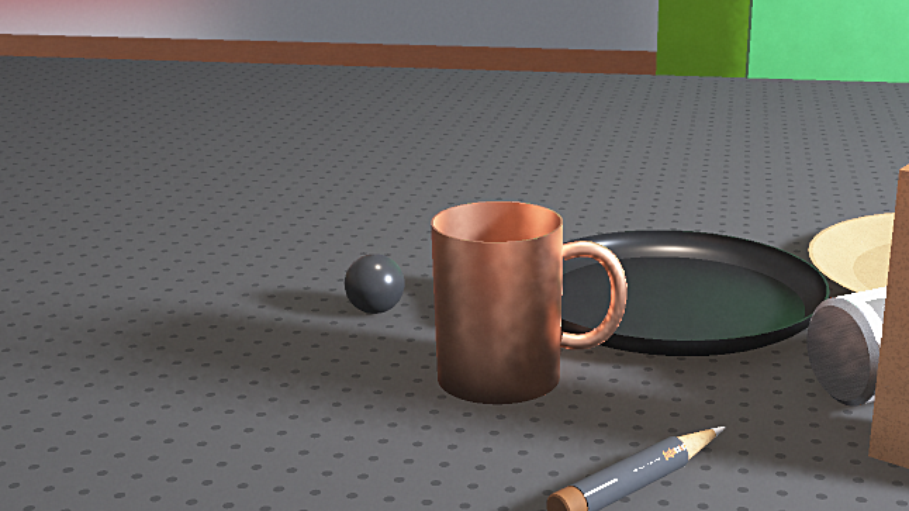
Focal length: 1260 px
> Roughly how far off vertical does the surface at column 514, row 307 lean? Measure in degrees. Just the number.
1
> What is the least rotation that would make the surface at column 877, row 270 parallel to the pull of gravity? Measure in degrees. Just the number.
90
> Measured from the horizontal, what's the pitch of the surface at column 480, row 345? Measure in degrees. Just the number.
89
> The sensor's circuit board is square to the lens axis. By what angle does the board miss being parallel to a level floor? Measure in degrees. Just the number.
70
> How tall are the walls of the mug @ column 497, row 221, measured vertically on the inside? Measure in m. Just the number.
0.10
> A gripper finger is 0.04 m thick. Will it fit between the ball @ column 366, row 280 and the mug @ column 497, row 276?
yes
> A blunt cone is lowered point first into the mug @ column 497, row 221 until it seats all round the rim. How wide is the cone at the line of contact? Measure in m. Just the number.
0.08
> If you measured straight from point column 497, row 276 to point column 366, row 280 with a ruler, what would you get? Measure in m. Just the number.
0.17
